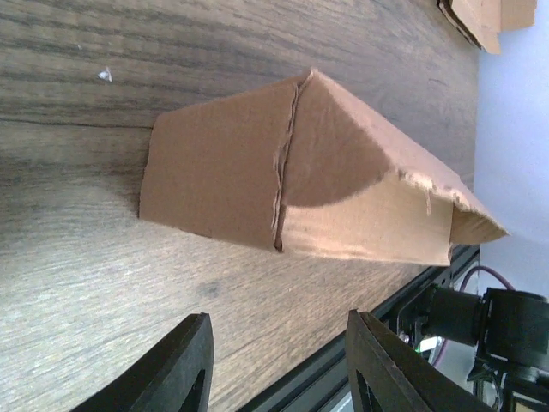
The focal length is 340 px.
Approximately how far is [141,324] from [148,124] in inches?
3.87

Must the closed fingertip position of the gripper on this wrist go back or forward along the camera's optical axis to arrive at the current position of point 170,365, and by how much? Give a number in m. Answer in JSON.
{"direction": "back", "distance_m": 0.030}

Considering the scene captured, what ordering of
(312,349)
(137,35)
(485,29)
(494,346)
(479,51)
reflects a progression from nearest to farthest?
(137,35) < (312,349) < (494,346) < (485,29) < (479,51)

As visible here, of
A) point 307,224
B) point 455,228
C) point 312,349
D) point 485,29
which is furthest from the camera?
point 485,29

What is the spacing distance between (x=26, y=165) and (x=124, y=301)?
0.073 m

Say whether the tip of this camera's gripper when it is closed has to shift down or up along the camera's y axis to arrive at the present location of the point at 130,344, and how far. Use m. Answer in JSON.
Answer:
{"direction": "down", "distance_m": 0.031}

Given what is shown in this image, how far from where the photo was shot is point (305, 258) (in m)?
0.260

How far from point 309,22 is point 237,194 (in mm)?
189

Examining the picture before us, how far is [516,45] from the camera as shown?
581mm

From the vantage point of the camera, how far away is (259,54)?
210mm

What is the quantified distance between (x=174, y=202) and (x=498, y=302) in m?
0.386

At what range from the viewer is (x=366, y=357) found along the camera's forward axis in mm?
80

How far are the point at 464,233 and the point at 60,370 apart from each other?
24.1 centimetres

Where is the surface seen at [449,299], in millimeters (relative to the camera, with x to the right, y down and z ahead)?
(212, 111, 412)

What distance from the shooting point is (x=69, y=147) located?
0.137 m

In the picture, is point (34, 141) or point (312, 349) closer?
point (34, 141)

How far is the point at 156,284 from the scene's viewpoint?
6.70 inches

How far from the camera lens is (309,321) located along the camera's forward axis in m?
0.270

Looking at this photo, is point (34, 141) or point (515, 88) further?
point (515, 88)

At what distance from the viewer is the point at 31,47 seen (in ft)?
0.413

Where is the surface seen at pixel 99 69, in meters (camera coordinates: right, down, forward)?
(-0.077, -0.060, 0.143)

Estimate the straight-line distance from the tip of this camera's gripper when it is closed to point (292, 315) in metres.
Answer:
0.165

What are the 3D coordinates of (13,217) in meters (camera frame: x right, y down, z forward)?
(-0.100, 0.003, 0.126)

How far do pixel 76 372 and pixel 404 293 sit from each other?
1.160 feet

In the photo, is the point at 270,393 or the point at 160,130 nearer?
the point at 160,130

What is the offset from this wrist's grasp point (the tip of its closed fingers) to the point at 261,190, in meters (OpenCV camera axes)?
(-0.006, -0.040, 0.009)

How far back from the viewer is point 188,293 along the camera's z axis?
185 mm
